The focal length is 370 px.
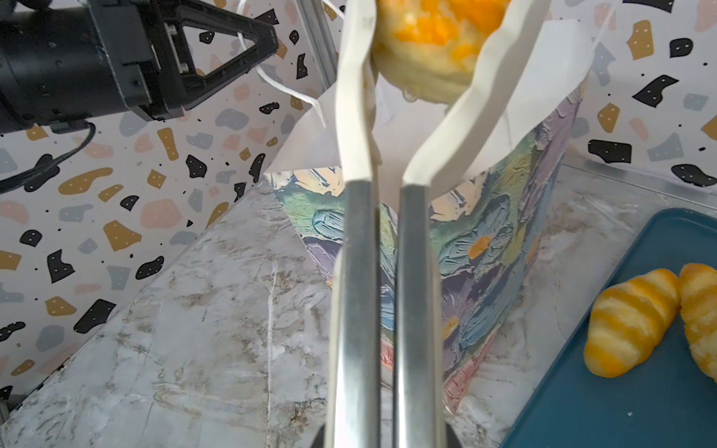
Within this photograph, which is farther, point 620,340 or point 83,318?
point 83,318

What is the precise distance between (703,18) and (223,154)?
0.68 metres

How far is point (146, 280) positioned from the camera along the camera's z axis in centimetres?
66.6

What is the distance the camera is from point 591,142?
521mm

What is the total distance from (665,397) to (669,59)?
0.34m

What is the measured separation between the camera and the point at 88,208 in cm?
57.4

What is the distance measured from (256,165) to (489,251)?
602mm

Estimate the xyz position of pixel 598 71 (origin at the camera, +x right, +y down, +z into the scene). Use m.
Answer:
(0.305, -0.180, 0.455)

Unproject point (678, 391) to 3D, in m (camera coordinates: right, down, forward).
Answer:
(0.291, 0.143, 0.316)

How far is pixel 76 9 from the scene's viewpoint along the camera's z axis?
22.7cm

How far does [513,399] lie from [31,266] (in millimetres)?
638

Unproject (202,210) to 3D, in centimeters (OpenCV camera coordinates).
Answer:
(-27.8, -2.2, 70.1)

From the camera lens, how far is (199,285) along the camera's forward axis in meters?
0.57

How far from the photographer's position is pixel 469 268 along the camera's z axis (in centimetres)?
22.8

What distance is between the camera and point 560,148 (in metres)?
0.24

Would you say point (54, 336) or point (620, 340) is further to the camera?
point (54, 336)

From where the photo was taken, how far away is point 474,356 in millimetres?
341

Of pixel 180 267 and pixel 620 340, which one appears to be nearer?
pixel 620 340

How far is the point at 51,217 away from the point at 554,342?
2.163 feet

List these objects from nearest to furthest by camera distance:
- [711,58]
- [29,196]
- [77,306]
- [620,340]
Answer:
[620,340] → [711,58] → [29,196] → [77,306]

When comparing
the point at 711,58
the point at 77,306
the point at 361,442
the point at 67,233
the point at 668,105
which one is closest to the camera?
the point at 361,442

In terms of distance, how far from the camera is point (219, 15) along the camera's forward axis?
0.26 m

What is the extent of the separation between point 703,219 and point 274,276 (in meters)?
0.54
